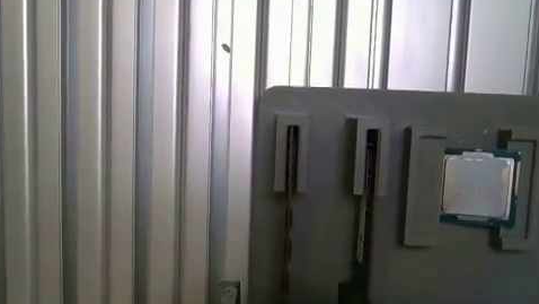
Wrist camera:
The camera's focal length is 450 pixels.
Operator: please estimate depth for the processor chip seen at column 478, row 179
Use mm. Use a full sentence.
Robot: From the viewpoint of this photo, the processor chip seen at column 478, row 179 is 213 millimeters away.
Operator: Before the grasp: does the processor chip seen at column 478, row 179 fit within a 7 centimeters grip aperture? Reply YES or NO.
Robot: YES
